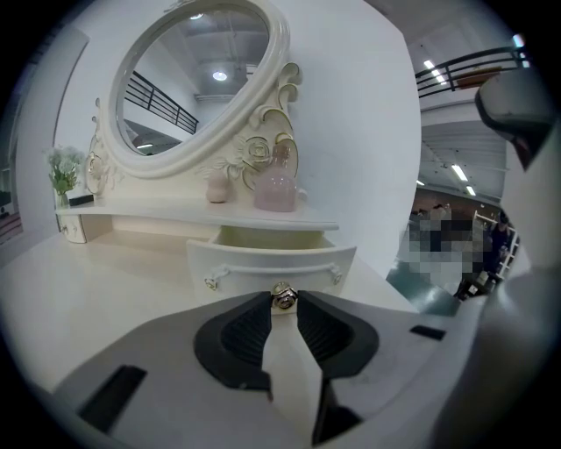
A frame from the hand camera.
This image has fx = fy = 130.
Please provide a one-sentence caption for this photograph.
A robotic gripper is positioned at the open drawer of an ornate dressing table.
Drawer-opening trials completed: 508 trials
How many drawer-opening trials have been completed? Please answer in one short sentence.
A total of 508 trials have been completed.
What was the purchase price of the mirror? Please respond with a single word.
Indeterminable
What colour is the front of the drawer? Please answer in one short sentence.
The front of the drawer is white.
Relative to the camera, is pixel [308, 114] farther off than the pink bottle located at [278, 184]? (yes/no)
yes
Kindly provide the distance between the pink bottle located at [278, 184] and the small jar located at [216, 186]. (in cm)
10.5
